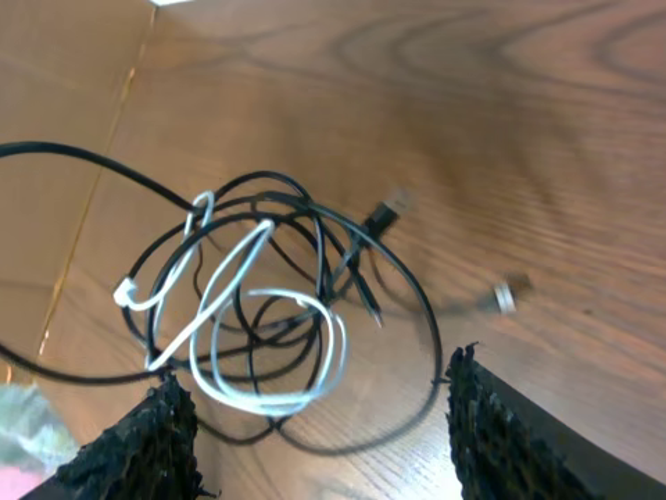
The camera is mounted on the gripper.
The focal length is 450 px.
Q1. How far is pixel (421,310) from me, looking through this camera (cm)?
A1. Roughly 42.7 cm

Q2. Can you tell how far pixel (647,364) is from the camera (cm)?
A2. Roughly 32.3 cm

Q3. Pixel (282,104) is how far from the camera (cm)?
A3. Roughly 59.3 cm

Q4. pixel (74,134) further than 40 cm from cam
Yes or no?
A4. Yes

